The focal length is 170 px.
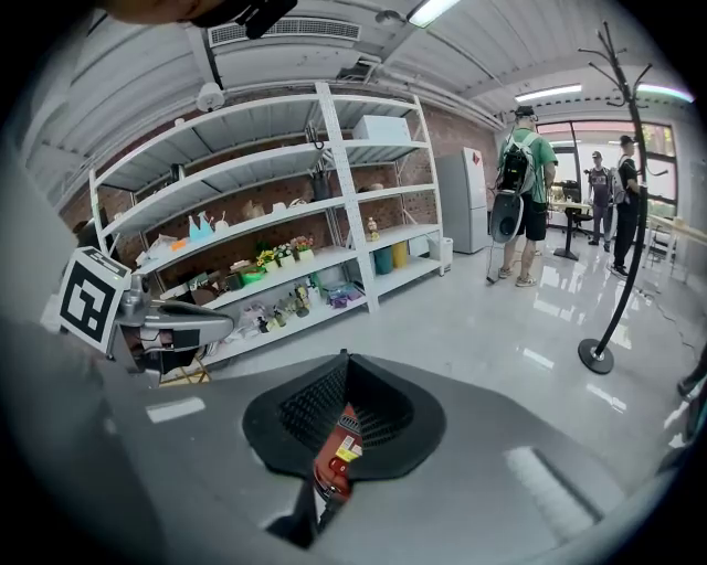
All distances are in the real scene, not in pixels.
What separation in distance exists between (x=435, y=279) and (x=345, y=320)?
108.4 centimetres

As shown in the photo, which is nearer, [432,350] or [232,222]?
[432,350]

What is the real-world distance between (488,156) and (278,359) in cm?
517.2

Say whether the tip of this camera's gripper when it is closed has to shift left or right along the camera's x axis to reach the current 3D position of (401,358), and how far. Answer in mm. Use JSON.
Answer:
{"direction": "right", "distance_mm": 306}

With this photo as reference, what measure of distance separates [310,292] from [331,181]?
1.154 m

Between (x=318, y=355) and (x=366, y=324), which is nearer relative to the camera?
(x=318, y=355)

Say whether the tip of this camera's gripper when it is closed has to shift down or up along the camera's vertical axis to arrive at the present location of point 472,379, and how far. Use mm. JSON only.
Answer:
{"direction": "down", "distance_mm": 461}

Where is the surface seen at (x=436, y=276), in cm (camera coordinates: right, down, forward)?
(96.3, -4.3, 179.7)

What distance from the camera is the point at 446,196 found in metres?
2.049

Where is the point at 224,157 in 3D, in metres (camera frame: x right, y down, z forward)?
(-1.196, -1.153, 1.122)

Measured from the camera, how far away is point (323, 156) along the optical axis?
1134mm

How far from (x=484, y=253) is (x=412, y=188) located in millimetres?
1639

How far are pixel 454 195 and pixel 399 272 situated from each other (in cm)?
141.9

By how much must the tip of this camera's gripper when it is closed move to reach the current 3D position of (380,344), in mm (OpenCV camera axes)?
(197, 391, 987)

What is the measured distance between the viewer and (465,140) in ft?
7.293

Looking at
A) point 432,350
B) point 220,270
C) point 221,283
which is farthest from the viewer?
point 220,270

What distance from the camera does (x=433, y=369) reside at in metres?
0.816

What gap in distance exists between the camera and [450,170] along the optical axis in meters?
1.815

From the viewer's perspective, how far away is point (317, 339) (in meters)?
1.283

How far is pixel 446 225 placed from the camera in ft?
7.377

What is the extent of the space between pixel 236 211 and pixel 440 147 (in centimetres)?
294.2

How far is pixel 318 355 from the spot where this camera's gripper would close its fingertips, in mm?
1145

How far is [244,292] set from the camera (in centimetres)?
100.9

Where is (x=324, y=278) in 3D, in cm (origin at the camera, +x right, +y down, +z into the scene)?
(-31.5, -1.7, 183.0)

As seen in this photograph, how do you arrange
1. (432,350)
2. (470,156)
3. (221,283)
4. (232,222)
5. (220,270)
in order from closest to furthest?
1. (432,350)
2. (221,283)
3. (220,270)
4. (232,222)
5. (470,156)

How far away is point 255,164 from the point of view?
887 mm
